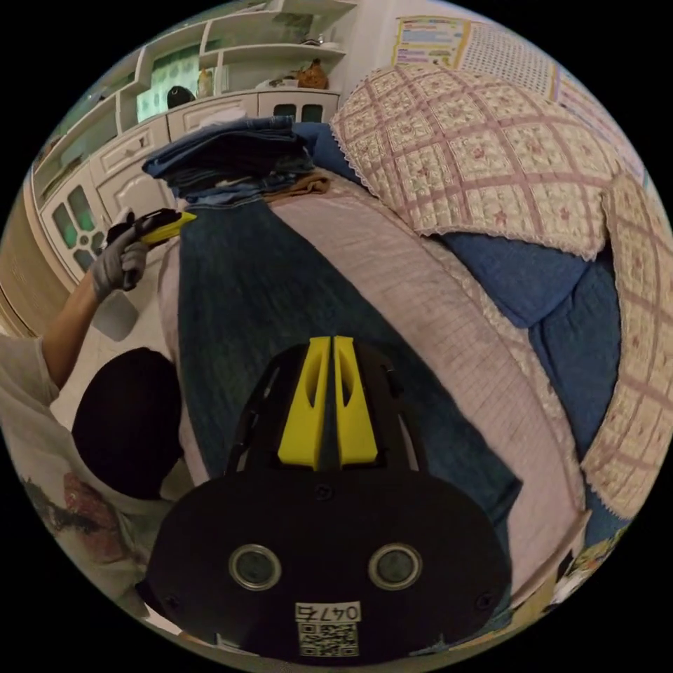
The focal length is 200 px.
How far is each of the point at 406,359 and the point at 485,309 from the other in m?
0.361

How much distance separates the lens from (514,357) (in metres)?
0.419

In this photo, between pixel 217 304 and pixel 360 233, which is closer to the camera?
pixel 217 304

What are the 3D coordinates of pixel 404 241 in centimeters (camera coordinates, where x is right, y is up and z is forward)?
(21.1, 31.3, 56.3)

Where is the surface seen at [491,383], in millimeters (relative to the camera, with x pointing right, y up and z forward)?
(357, -101, 368)

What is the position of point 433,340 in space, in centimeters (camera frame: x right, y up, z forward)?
(20.8, -0.2, 39.9)

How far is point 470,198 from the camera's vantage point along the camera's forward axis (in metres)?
0.403

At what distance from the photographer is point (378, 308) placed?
0.418 meters

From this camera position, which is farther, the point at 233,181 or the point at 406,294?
the point at 233,181

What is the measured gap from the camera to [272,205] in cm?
58.8

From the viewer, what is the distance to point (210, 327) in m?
0.339

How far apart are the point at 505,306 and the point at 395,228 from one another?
44.5 centimetres

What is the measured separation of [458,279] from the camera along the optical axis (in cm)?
52.4

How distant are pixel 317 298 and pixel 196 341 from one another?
260mm

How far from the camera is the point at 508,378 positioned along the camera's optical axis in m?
0.380

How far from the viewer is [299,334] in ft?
1.183

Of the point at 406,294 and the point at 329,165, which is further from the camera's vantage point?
the point at 329,165

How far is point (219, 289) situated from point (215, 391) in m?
0.225

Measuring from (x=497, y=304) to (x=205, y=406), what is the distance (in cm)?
79.2

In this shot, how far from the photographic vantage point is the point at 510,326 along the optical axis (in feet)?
1.568

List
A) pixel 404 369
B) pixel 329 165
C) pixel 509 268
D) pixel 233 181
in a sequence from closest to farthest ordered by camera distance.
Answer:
pixel 404 369
pixel 509 268
pixel 233 181
pixel 329 165

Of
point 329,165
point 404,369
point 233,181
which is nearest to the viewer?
point 404,369

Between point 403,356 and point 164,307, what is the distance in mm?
563
